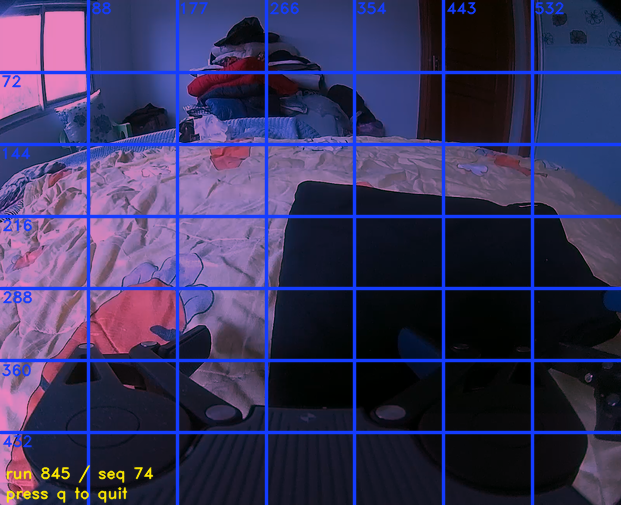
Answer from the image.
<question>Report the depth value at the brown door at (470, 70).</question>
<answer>around 165.6 cm</answer>
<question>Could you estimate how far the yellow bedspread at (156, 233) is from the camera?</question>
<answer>around 26.6 cm</answer>
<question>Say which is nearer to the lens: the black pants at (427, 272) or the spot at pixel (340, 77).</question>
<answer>the black pants at (427, 272)</answer>
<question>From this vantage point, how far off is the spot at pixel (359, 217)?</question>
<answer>around 22.8 cm</answer>
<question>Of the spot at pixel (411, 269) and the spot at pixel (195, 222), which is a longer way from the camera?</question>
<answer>the spot at pixel (195, 222)</answer>
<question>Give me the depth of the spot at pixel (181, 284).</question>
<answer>around 19.7 cm</answer>
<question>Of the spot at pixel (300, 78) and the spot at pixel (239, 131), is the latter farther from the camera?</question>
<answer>nope</answer>
